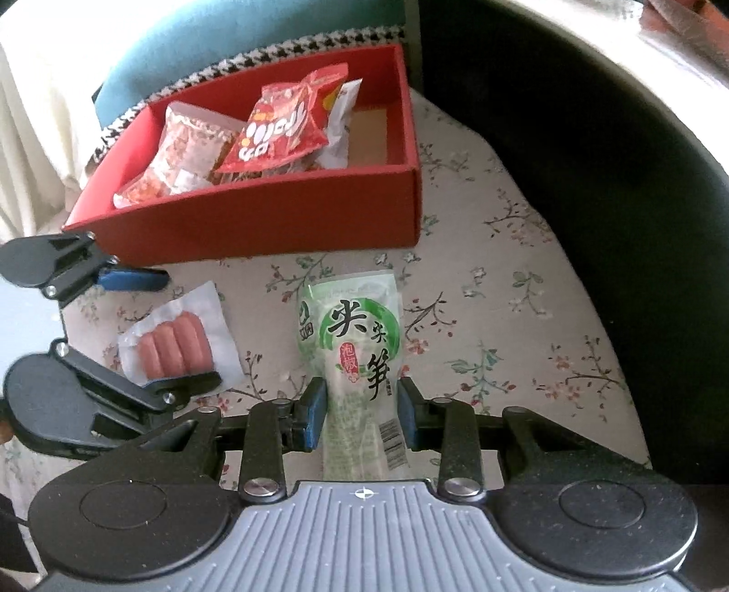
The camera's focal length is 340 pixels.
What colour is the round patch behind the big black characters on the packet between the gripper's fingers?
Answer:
The round patch is green.
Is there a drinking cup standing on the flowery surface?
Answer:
No, there isn't.
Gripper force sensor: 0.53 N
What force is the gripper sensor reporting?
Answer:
0.53 N
the depth at the floral tablecloth at x=501, y=255?
Answer:
208 mm
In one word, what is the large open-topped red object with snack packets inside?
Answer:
Box
